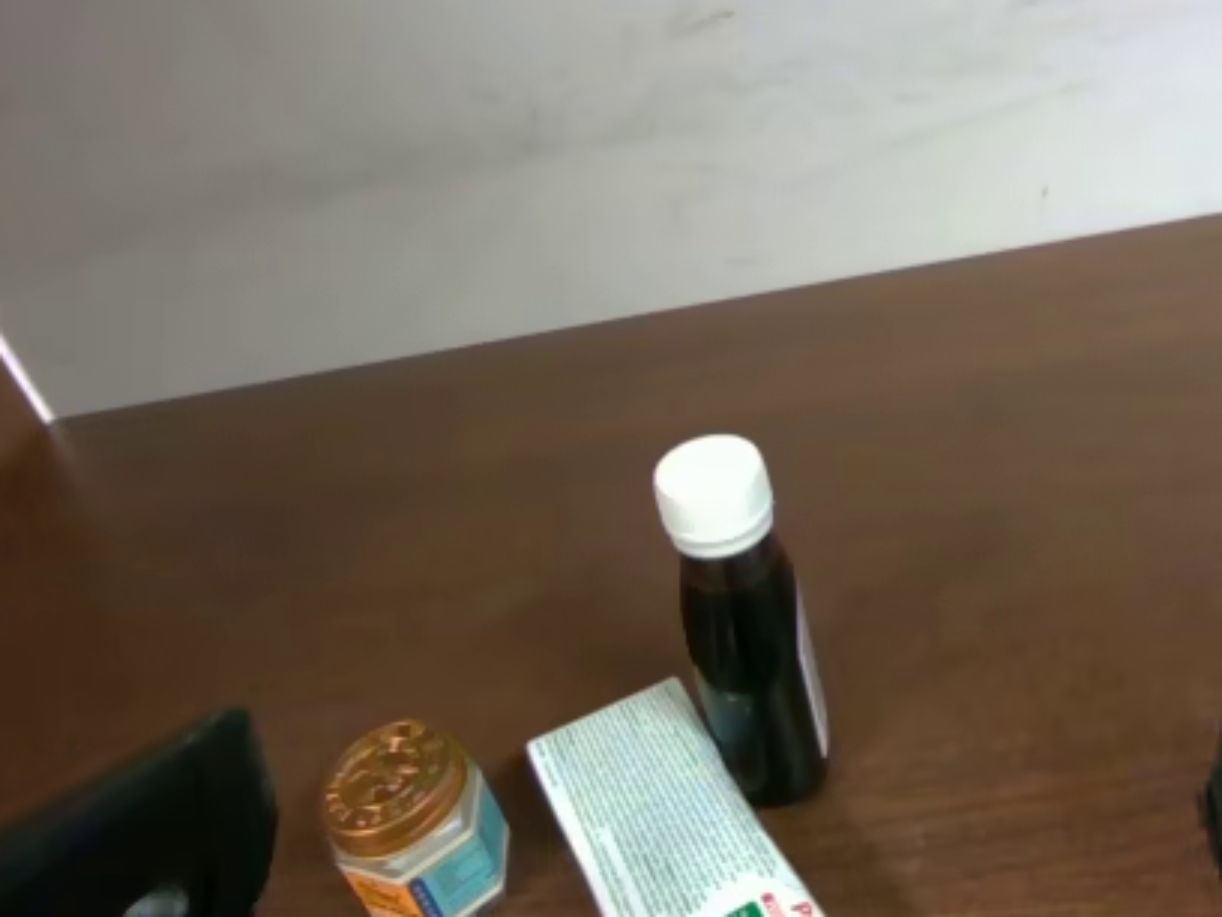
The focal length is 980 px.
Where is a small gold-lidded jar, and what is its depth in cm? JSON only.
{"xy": [411, 825], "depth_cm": 25.8}
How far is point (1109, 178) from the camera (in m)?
0.594
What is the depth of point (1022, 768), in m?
0.289
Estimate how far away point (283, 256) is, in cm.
63.4
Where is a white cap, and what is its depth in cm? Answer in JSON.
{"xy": [714, 492], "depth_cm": 25.0}
